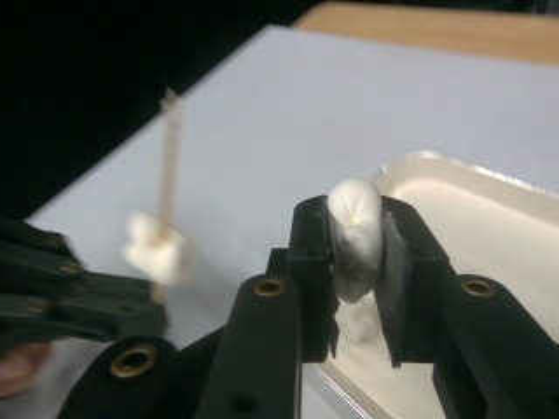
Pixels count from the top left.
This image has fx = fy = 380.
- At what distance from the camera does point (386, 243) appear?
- Roughly 9.1 centimetres.
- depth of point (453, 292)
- Roughly 6.8 centimetres.
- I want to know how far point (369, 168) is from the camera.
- Roughly 28.2 centimetres.
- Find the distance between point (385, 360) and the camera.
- Roughly 19.2 centimetres.
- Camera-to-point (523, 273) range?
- Roughly 18.8 centimetres.
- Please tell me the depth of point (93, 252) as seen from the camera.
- Roughly 35.9 centimetres.
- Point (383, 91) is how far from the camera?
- Roughly 33.3 centimetres.
